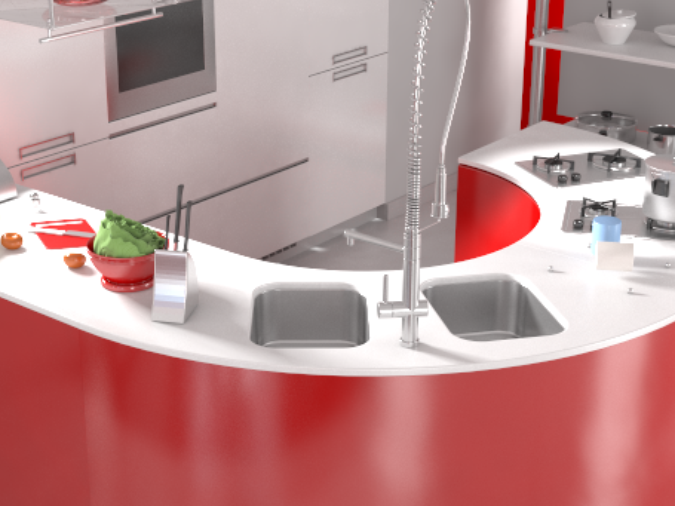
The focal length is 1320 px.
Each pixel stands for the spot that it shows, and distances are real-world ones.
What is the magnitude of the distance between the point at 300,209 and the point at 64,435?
261cm

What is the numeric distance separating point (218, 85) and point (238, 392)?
7.90 ft

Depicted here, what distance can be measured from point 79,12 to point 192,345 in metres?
0.92

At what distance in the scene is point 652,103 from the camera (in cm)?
663

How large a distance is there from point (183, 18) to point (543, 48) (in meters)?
2.15

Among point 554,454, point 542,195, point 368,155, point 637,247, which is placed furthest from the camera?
point 368,155

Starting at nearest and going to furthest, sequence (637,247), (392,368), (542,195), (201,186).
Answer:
1. (392,368)
2. (637,247)
3. (542,195)
4. (201,186)

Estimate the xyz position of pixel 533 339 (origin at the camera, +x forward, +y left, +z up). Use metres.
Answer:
(3.34, -0.49, -0.22)

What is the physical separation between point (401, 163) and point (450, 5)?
2.76ft

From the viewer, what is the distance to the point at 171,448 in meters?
3.38

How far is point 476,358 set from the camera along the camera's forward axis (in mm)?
3236

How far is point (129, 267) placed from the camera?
3.53 metres

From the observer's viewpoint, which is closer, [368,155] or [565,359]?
[565,359]

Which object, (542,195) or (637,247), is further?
(542,195)

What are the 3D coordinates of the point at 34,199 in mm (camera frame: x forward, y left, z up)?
(4145, 958, 169)

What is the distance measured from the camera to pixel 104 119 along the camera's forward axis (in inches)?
195

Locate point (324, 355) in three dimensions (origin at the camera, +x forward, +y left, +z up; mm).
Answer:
(3244, 33, -251)

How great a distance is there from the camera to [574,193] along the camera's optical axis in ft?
14.3

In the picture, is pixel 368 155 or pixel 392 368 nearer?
pixel 392 368

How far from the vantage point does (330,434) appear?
10.7 ft

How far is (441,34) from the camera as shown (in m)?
6.63

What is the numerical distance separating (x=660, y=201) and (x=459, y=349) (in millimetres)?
1055

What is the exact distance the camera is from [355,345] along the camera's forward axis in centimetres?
371
